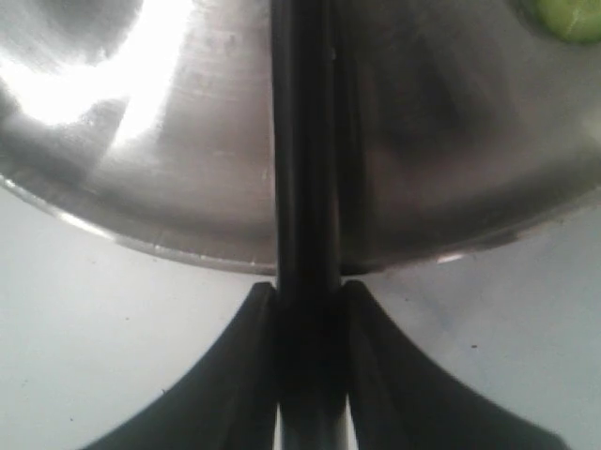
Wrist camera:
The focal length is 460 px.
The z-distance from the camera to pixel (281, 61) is 11 cm.
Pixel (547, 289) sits 13 cm from the camera.
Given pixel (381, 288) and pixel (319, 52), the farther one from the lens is pixel (381, 288).
